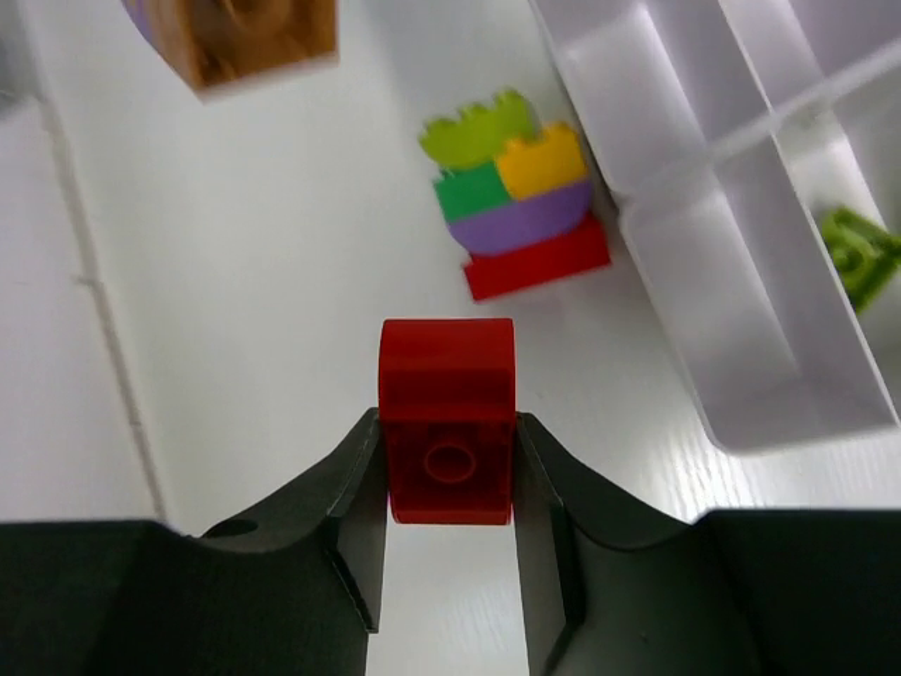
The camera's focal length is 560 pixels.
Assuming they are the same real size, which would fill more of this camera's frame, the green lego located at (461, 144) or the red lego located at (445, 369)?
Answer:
the red lego
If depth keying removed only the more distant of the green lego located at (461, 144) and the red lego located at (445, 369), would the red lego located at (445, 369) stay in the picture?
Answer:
yes
